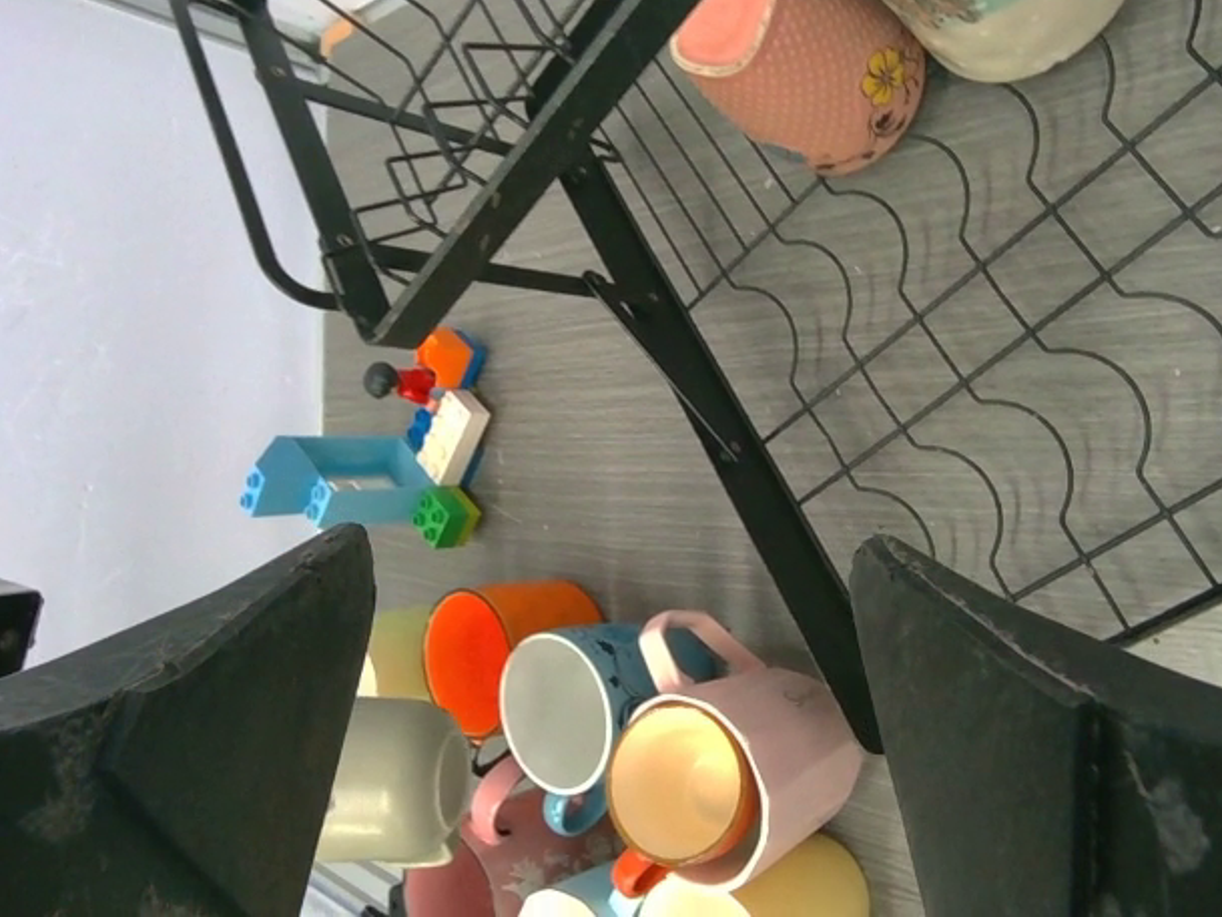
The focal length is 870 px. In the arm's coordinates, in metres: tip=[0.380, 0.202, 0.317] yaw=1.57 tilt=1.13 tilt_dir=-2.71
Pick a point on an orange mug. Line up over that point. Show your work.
Orange mug: at (486, 617)
Where the gripper would land: (1066, 530)
Offset right in the picture: about -0.307 m
Offset up in the picture: about -0.052 m
Picture right, in the arm's axes = (cos(yaw), sin(yaw)) = (cos(1.57), sin(1.57)) = (0.001, 1.000)
Picture up, in the arm's axes = (-sin(yaw), cos(yaw)) = (-1.000, 0.001)
Move = offset right * picture right + offset up * picture up = -0.307 * (0.001, 1.000) + (-0.052) * (-1.000, 0.001) = (0.052, -0.307) m
Target = tip + move = (0.380, 0.202) + (0.052, -0.307) = (0.432, -0.105) m
Length of the move = sqrt(0.052^2 + (-0.307)^2) = 0.311 m
Already lined up (within 0.02 m)? 0.311 >= 0.02, so no
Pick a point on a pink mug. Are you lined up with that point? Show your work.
Pink mug: at (735, 765)
Where the gripper would land: (1066, 530)
Offset right in the picture: about -0.106 m
Offset up in the picture: about -0.095 m
Picture right, in the arm's axes = (cos(yaw), sin(yaw)) = (cos(1.57), sin(1.57)) = (0.001, 1.000)
Picture up, in the arm's axes = (-sin(yaw), cos(yaw)) = (-1.000, 0.001)
Move = offset right * picture right + offset up * picture up = -0.106 * (0.001, 1.000) + (-0.095) * (-1.000, 0.001) = (0.095, -0.106) m
Target = tip + move = (0.380, 0.202) + (0.095, -0.106) = (0.475, 0.096) m
Length of the move = sqrt(0.095^2 + (-0.106)^2) = 0.142 m
Lined up (within 0.02 m)? 0.142 >= 0.02, so no
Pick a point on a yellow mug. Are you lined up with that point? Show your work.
Yellow mug: at (823, 875)
Where the gripper would land: (1066, 530)
Offset right in the picture: about -0.112 m
Offset up in the picture: about -0.165 m
Picture right, in the arm's axes = (cos(yaw), sin(yaw)) = (cos(1.57), sin(1.57)) = (0.001, 1.000)
Picture up, in the arm's axes = (-sin(yaw), cos(yaw)) = (-1.000, 0.001)
Move = offset right * picture right + offset up * picture up = -0.112 * (0.001, 1.000) + (-0.165) * (-1.000, 0.001) = (0.165, -0.112) m
Target = tip + move = (0.380, 0.202) + (0.165, -0.112) = (0.545, 0.090) m
Length of the move = sqrt(0.165^2 + (-0.112)^2) = 0.199 m
Lined up (within 0.02 m)? 0.199 >= 0.02, so no
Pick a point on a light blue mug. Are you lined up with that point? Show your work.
Light blue mug: at (576, 675)
Where the gripper would land: (1066, 530)
Offset right in the picture: about -0.221 m
Offset up in the picture: about -0.075 m
Picture right, in the arm's axes = (cos(yaw), sin(yaw)) = (cos(1.57), sin(1.57)) = (0.001, 1.000)
Picture up, in the arm's axes = (-sin(yaw), cos(yaw)) = (-1.000, 0.001)
Move = offset right * picture right + offset up * picture up = -0.221 * (0.001, 1.000) + (-0.075) * (-1.000, 0.001) = (0.075, -0.221) m
Target = tip + move = (0.380, 0.202) + (0.075, -0.221) = (0.455, -0.019) m
Length of the move = sqrt(0.075^2 + (-0.221)^2) = 0.233 m
Lined up (within 0.02 m)? 0.233 >= 0.02, so no
